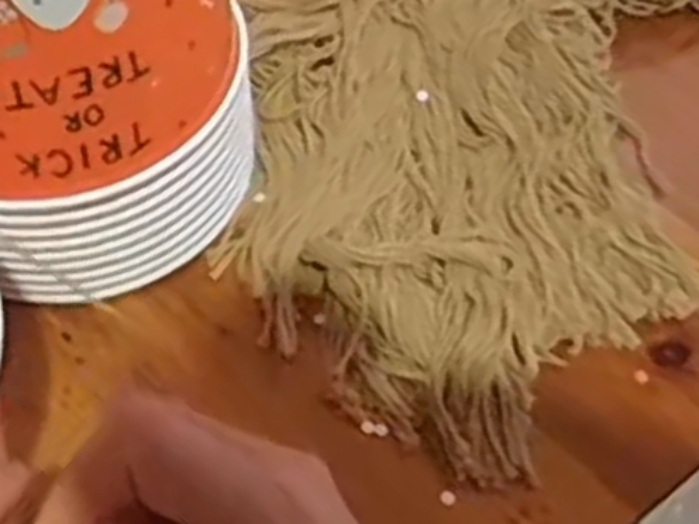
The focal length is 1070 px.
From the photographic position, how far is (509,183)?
1.548ft

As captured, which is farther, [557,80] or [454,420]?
[557,80]

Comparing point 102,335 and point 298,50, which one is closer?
point 102,335

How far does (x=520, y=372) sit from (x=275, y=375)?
0.095 meters

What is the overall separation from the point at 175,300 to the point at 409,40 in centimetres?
16.0

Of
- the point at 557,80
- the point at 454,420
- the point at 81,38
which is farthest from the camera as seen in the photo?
the point at 557,80

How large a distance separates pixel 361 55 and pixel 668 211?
14.9 centimetres

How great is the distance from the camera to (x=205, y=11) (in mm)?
387

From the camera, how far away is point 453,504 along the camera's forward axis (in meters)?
0.410

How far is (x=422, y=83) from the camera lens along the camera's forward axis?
48.3cm

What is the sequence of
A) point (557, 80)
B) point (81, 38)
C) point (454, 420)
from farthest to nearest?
point (557, 80), point (454, 420), point (81, 38)

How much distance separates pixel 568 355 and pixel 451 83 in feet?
0.416

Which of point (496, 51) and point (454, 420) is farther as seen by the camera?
point (496, 51)

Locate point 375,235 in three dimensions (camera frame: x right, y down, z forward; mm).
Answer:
(9, -11, 452)

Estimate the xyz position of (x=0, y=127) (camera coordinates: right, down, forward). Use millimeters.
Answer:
(-122, -47, 362)

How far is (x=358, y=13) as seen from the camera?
50.8 cm

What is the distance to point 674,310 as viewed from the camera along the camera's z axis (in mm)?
464

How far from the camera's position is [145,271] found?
45.1 cm

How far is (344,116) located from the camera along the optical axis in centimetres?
48.3

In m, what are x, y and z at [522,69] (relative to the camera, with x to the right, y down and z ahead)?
(0.075, -0.086, 0.485)

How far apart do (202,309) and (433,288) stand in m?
0.095

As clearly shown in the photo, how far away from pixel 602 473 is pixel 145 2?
242mm

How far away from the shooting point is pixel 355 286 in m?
0.440
